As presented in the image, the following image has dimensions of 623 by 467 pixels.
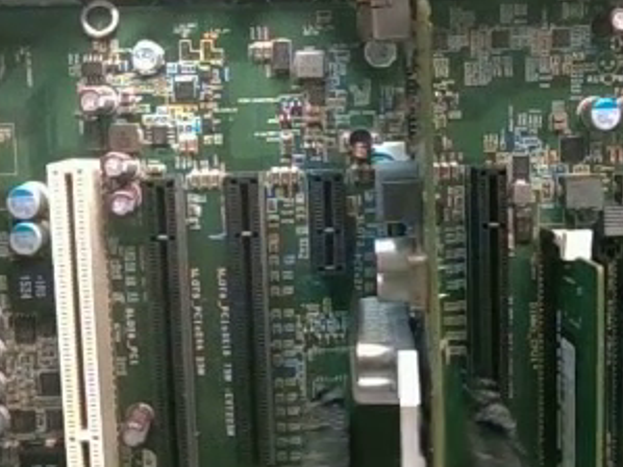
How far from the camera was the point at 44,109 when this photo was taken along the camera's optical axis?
20.7cm

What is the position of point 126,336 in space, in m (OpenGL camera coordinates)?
(-0.047, -0.026, -0.215)

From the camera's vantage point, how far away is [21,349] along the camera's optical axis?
0.21 metres

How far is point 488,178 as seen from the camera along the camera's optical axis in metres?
0.20

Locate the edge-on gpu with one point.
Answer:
[384, 457]

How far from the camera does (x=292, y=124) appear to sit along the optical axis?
0.680 ft

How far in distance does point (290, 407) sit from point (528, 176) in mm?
86

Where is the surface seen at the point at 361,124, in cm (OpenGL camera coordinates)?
(1.3, 2.8, -20.7)

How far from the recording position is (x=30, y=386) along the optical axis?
0.711ft

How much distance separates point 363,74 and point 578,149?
0.06 meters

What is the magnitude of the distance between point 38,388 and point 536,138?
143 mm

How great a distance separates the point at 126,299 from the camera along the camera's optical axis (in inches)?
8.40

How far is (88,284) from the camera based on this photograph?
8.04 inches

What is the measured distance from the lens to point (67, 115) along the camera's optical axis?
0.21 meters

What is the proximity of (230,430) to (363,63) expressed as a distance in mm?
101
